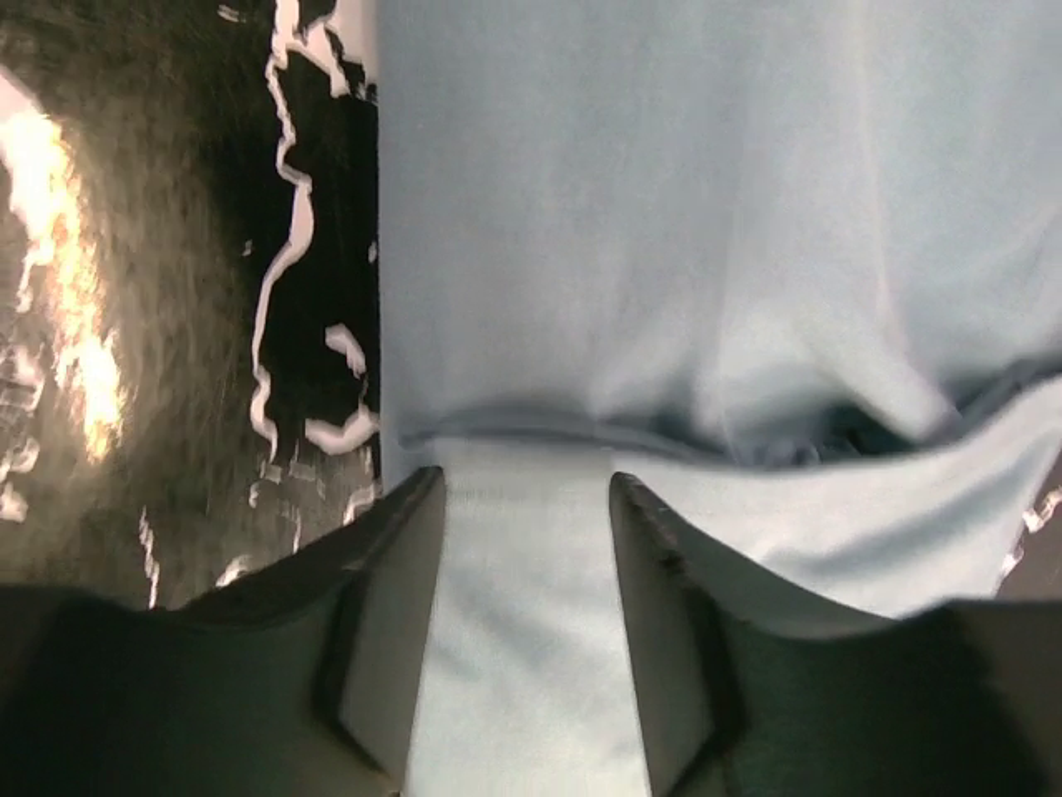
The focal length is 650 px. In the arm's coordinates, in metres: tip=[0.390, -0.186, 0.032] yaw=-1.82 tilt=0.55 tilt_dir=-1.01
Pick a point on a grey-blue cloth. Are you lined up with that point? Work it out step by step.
Grey-blue cloth: at (684, 228)
Going straight down, the gripper lands at: (512, 469)
Gap right in the picture: about 0.042 m
Gap up in the picture: about 0.054 m
Picture right, in the arm's axes = (cos(yaw), sin(yaw)) = (cos(-1.82), sin(-1.82)) = (-0.247, -0.969)
Picture up, in the arm's axes = (-sin(yaw), cos(yaw)) = (0.969, -0.247)
Move = gap right * picture right + gap up * picture up = 0.042 * (-0.247, -0.969) + 0.054 * (0.969, -0.247) = (0.042, -0.054) m
New position = tip + move = (0.390, -0.186) + (0.042, -0.054) = (0.432, -0.240) m
Length of the move = sqrt(0.042^2 + (-0.054)^2) = 0.068 m
Lined up (within 0.02 m)? 0.068 >= 0.02, so no
